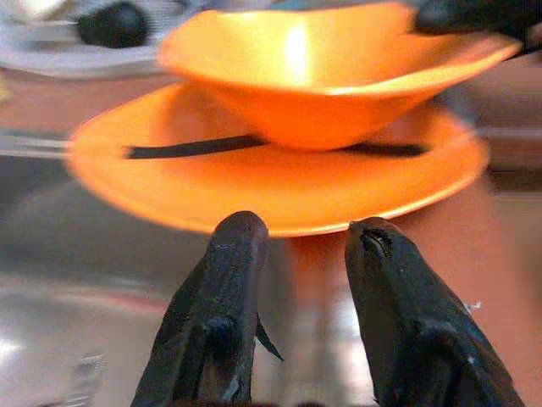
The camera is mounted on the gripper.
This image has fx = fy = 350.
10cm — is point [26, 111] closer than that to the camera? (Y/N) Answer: N
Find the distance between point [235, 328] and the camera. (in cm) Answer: 6.1cm
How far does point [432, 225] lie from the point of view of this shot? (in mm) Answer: 171mm
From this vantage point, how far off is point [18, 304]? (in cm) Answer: 31.9cm
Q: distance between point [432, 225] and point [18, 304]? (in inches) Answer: 14.2in
